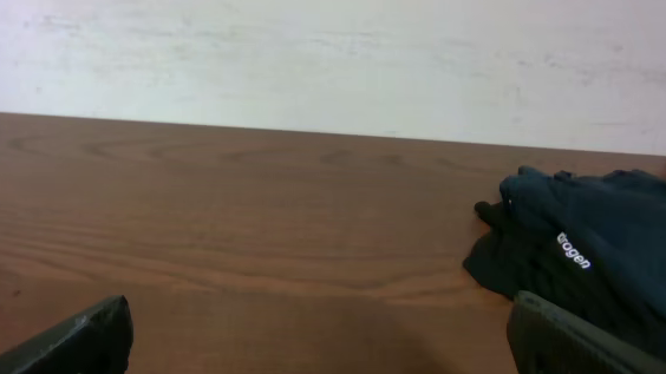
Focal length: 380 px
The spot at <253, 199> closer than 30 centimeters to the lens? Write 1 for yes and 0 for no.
0
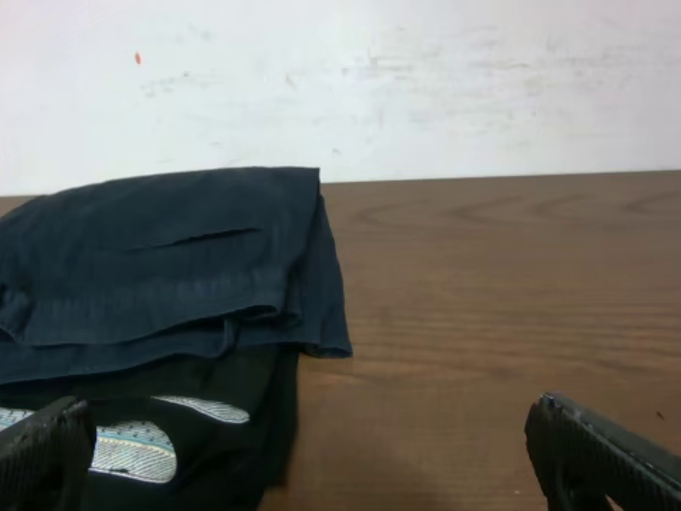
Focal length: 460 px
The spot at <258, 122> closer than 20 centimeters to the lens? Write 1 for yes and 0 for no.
0
